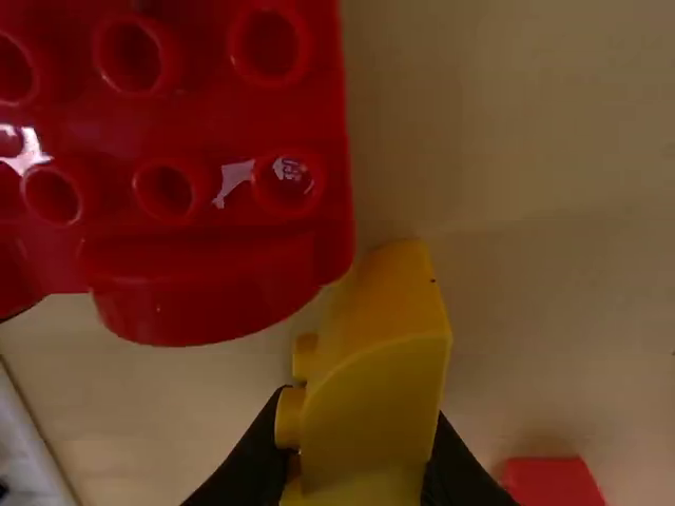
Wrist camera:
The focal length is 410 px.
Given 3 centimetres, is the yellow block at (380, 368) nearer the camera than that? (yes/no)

no

